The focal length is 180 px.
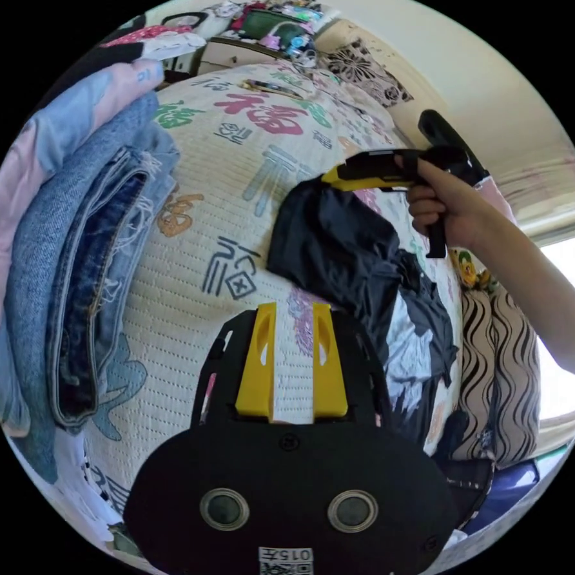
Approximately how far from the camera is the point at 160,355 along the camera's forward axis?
0.174 metres

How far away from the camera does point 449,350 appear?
1.930ft

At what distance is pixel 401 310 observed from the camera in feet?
1.331

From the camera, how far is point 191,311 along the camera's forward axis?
20.3 cm

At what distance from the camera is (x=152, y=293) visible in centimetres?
18.6

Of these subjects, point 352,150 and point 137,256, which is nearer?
point 137,256

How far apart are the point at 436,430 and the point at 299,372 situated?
85.9 centimetres

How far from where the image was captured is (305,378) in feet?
0.835

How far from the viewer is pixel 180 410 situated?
6.45 inches

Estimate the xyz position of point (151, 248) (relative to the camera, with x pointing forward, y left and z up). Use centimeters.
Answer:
(19.5, 17.7, 5.3)

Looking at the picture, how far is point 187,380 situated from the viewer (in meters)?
0.180

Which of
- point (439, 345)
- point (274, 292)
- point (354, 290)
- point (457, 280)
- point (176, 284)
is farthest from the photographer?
point (457, 280)

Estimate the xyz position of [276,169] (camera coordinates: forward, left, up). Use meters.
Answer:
(0.322, 0.025, 0.238)

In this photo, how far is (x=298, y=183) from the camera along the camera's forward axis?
34.2cm

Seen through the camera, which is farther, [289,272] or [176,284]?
[289,272]

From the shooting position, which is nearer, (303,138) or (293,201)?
(293,201)

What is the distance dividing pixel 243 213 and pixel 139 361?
9.77 inches

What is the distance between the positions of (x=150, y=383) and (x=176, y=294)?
4.46 inches

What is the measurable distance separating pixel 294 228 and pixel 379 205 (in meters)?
0.374

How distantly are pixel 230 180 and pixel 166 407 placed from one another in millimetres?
341

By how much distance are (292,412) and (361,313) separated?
0.205 meters

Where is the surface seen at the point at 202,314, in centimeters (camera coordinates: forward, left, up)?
(20.8, 10.5, -3.2)

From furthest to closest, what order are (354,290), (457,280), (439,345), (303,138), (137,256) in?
(457,280)
(439,345)
(303,138)
(354,290)
(137,256)
